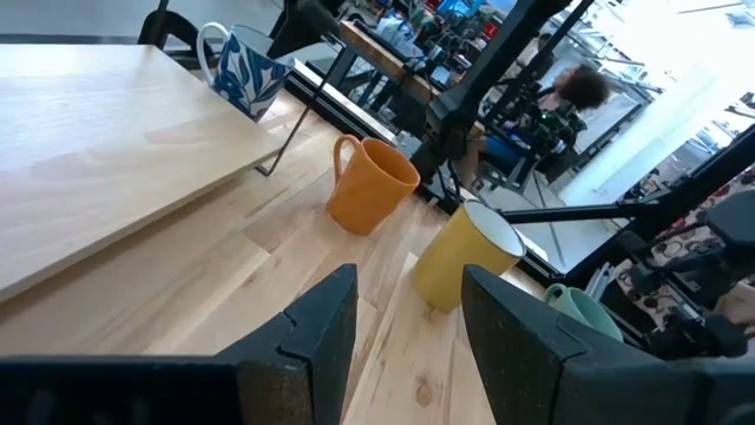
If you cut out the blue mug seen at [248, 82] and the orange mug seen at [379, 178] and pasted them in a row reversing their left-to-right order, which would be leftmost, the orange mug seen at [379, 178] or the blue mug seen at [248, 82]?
the orange mug
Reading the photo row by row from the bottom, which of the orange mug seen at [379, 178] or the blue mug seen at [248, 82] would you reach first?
the orange mug
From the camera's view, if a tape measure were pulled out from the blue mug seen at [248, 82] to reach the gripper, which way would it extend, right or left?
right
